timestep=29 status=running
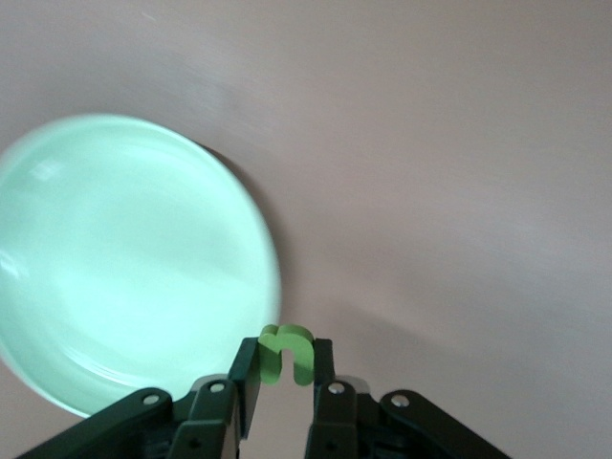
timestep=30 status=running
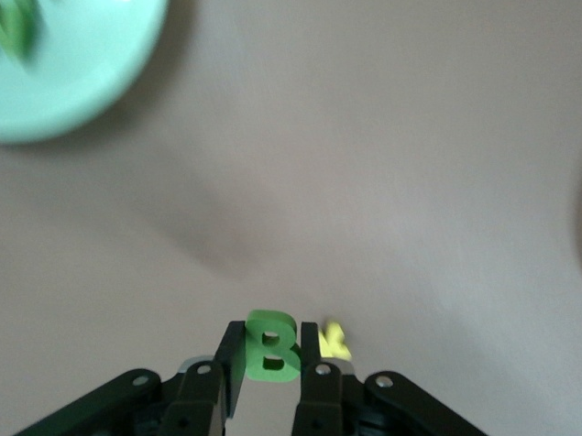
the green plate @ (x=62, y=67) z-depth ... 20.5 cm.
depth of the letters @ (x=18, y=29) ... 19.8 cm.
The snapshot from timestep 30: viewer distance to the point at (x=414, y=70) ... 21.5 cm.
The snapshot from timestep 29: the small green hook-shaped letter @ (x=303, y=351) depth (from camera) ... 15.0 cm.
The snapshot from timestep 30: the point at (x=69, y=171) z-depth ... 22.4 cm.
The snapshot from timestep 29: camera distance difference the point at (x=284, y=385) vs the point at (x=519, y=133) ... 3.7 cm.
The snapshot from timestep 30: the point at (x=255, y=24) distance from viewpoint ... 20.9 cm.
